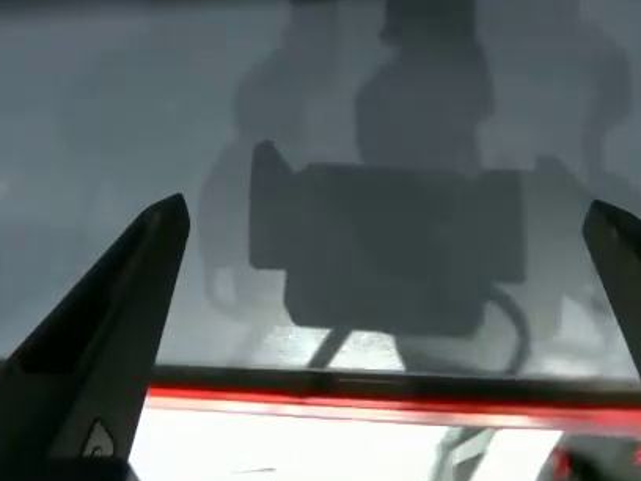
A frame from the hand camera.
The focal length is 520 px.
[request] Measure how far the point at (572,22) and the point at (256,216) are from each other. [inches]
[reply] Roughly 4.6 inches
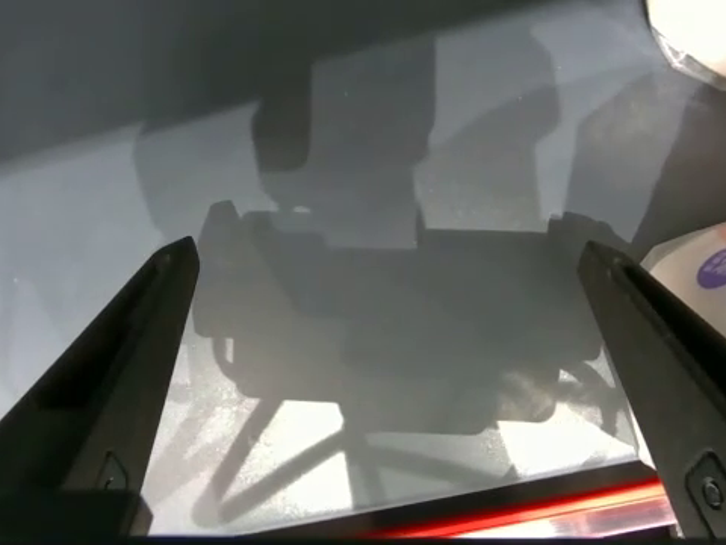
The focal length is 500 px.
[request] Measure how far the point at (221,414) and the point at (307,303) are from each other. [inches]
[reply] Roughly 1.7 inches
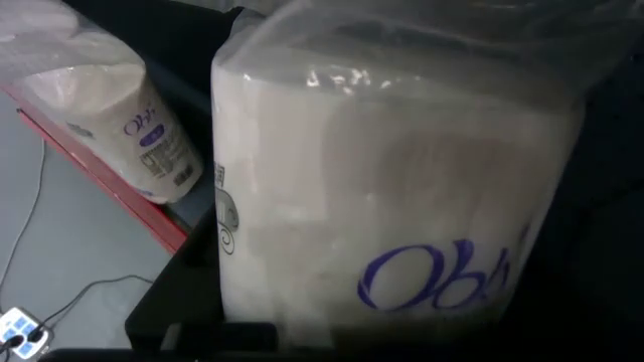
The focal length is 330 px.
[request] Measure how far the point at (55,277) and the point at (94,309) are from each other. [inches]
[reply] Roughly 8.1 inches
